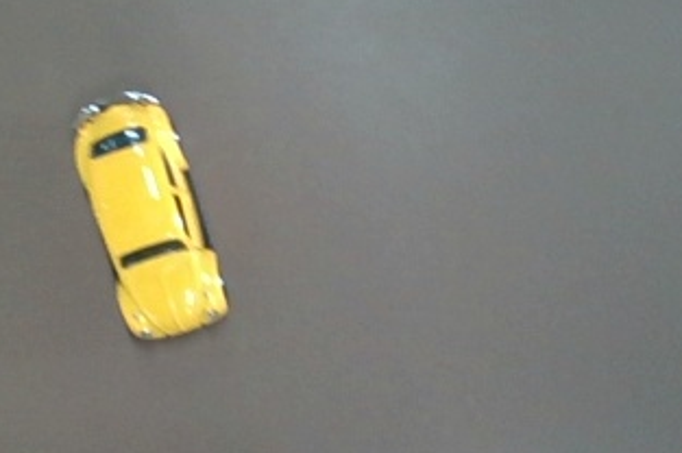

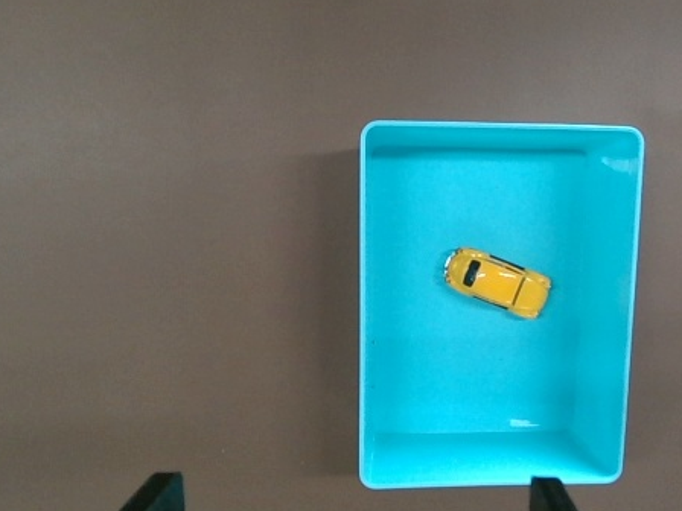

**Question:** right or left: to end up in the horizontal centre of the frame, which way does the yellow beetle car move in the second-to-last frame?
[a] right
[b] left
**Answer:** a

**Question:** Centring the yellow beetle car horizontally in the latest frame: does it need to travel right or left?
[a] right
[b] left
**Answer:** b

